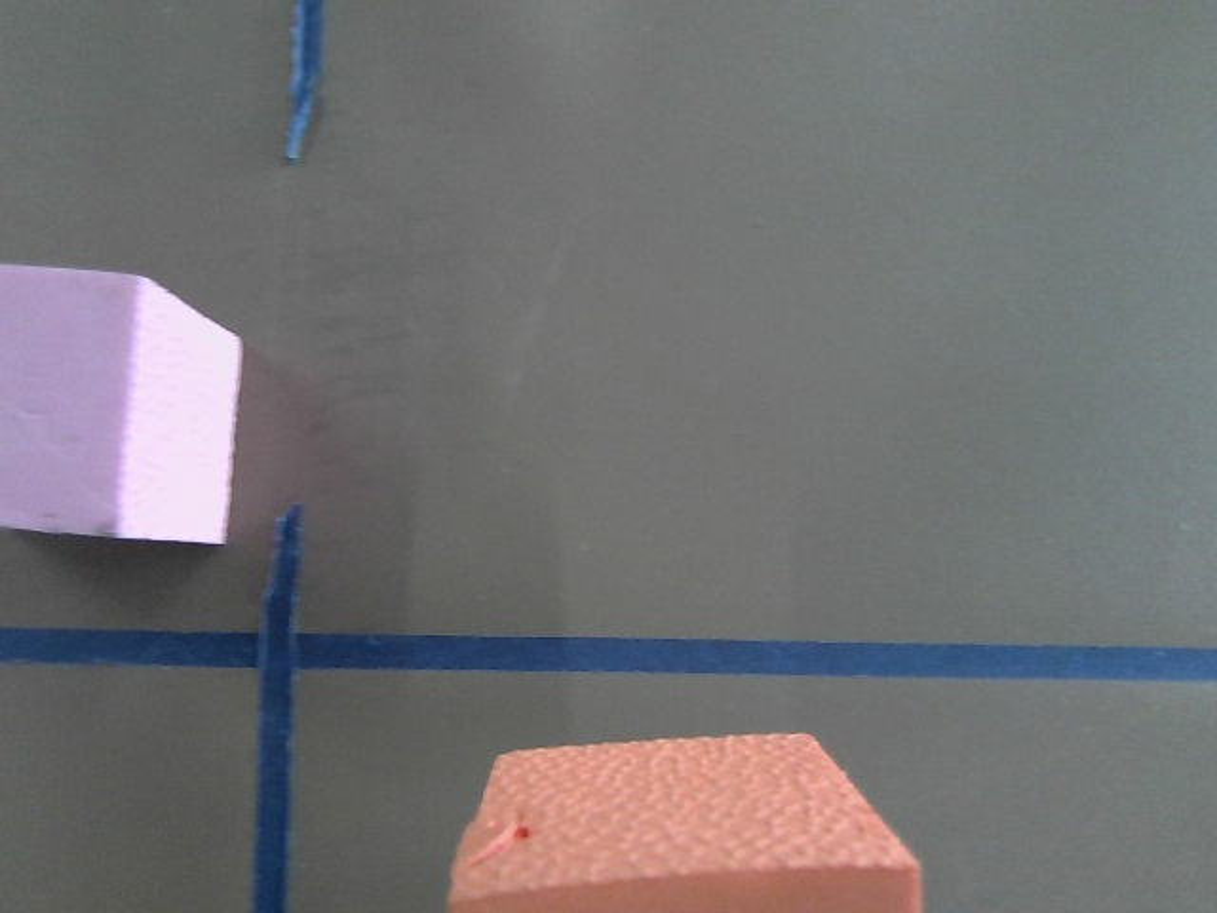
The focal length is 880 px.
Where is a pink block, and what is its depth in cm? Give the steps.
Pixel: (120, 381)
Edge pixels: (106, 534), (123, 274)
Size in pixels = √((123 - 106)² + (534 - 274)²) = 261 px
Physical size ≈ 5.9 cm
Distance = focal length · physical size / size in pixels = 880 · 5.9 / 261 = 19.9 cm
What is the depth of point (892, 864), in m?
0.107
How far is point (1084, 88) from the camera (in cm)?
28.4
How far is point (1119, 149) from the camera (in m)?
0.282
